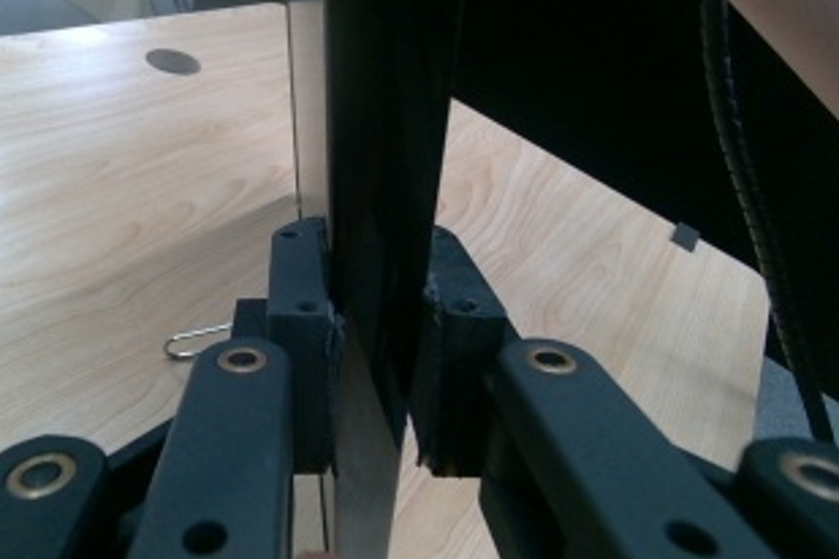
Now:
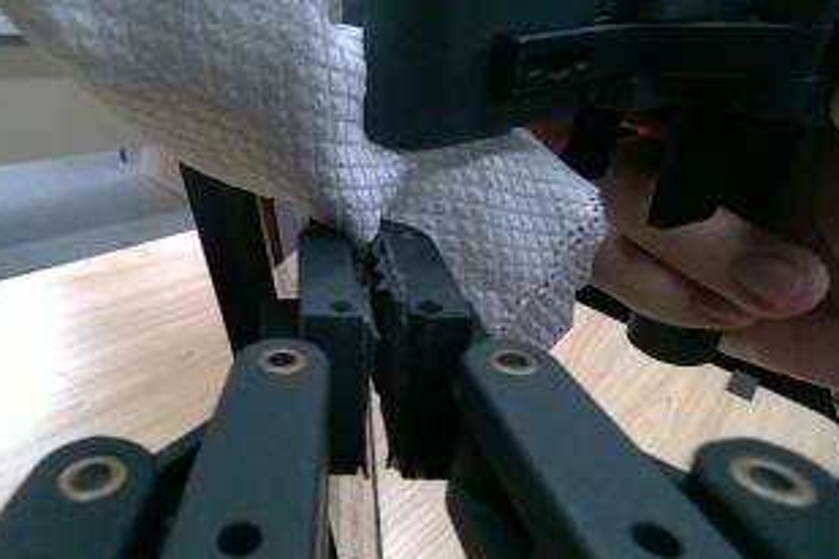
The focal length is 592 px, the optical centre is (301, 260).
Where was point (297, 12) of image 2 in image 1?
out of view
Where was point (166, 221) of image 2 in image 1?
hidden
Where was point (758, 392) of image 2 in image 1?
[699, 244]
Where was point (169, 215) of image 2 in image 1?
hidden
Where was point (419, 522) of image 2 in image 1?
hidden
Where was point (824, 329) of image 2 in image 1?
out of view
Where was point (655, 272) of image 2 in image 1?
out of view
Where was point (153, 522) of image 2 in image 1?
on the gripper
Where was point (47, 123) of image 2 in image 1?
out of view
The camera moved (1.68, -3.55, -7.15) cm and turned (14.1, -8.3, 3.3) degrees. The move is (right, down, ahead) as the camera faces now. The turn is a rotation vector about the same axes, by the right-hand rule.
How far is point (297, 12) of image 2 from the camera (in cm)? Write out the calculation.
In image 1: out of view, so can't triangulate
Estimated depth ≈ 9.0 cm
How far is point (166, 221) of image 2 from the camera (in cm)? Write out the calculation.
In image 1: hidden, so can't triangulate
Estimated depth ≈ 213.6 cm
